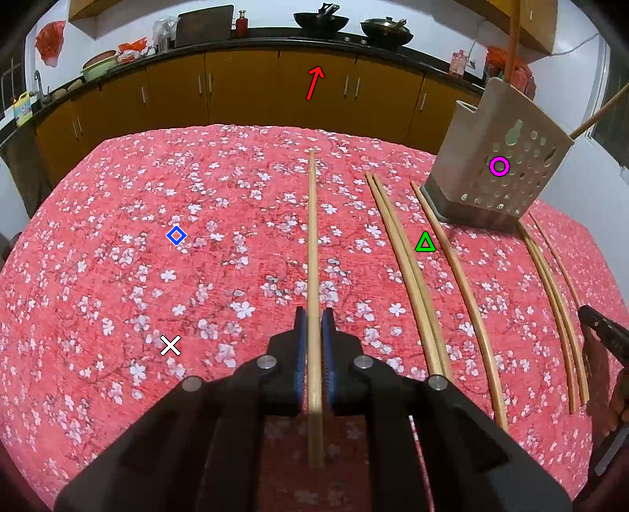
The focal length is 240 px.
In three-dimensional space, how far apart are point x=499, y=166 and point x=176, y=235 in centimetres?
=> About 26.7cm.
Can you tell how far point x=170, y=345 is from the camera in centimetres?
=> About 10.8cm.
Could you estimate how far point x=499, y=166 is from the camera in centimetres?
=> About 15.1cm.
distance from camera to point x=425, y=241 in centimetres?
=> About 18.3cm.
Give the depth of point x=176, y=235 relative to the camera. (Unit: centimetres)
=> About 15.5cm.
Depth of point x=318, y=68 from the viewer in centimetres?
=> About 92.3cm.
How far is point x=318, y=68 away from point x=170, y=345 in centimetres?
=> About 127.1cm.
